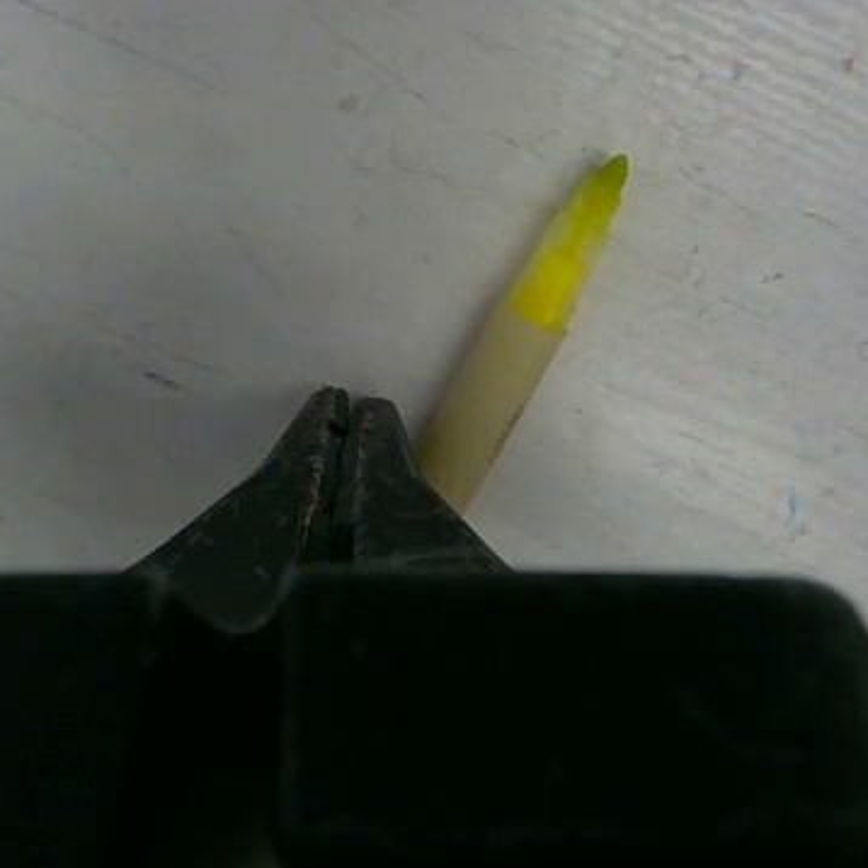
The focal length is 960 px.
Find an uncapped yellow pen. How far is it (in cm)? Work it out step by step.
Pixel: (534, 328)
Endpoints: (492, 305), (562, 345)
Size in the image = sqrt((562 - 492)^2 + (345 - 305)^2) = 81 px
True size ≈ 1.2 cm
Distance from the camera = focal length * true size / size in the image = 960 * 1.2 / 81 = 14.2 cm
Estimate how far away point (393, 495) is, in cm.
10.1
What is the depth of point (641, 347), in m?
0.14
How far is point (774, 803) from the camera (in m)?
0.03
